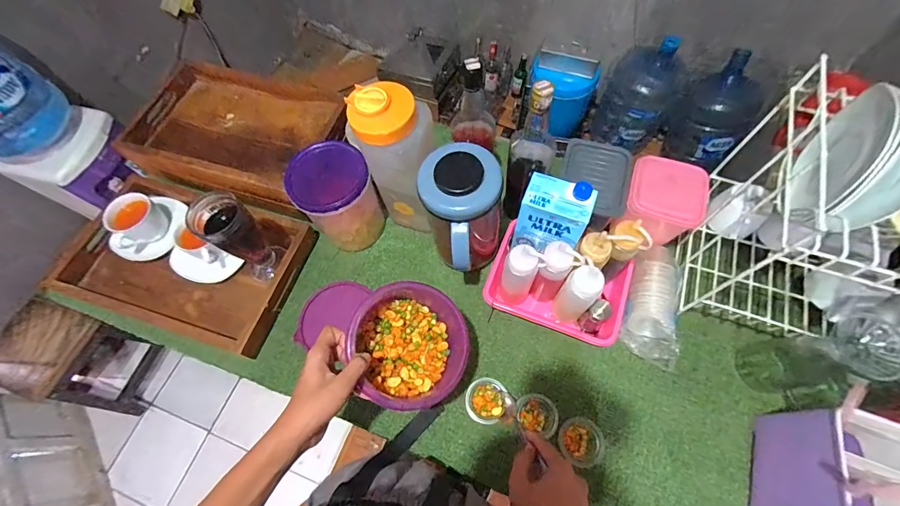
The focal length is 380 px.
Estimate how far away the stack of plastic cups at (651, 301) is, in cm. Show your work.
Opposite edges: (654, 246), (650, 362)
Actual size ≈ 19.0 cm
Size in the image = √((654 − 650)² + (362 − 246)²) = 116 px
Depth = focal length × actual size / size in the image = 380 × 19.0 / 116 = 62.2 cm
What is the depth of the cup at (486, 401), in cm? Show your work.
Opposite edges: (486, 377), (486, 425)
Actual size ≈ 7.3 cm
Size in the image = 425 − 377 = 48 px
Depth = focal length × actual size / size in the image = 380 × 7.3 / 48 = 57.8 cm
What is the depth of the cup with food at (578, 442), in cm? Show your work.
Opposite edges: (581, 416), (581, 468)
Actual size ≈ 7.6 cm
Size in the image = 468 − 416 = 52 px
Depth = focal length × actual size / size in the image = 380 × 7.6 / 52 = 55.5 cm
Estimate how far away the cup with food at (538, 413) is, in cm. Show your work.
Opposite edges: (543, 394), (543, 437)
Actual size ≈ 6.5 cm
Size in the image = 437 − 394 = 43 px
Depth = focal length × actual size / size in the image = 380 × 6.5 / 43 = 57.4 cm
